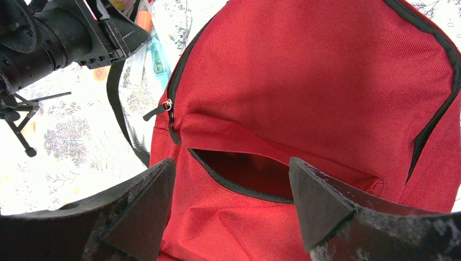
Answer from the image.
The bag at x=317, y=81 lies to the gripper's right.
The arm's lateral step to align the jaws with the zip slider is 88 millimeters to the left.
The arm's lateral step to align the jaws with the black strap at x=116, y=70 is 212 millimeters to the left.
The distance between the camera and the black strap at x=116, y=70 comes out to 425 millimeters.
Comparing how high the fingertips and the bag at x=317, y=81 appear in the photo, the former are lower.
